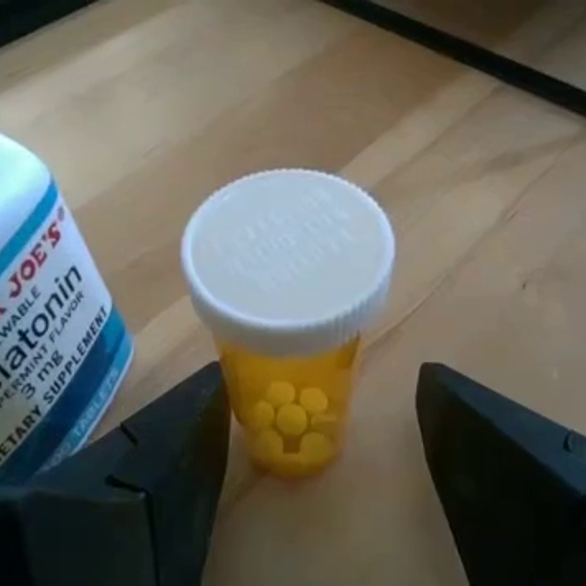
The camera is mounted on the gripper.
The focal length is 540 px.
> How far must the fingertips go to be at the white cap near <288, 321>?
The separation between the fingertips and the white cap near <288, 321> measures 5 centimeters.
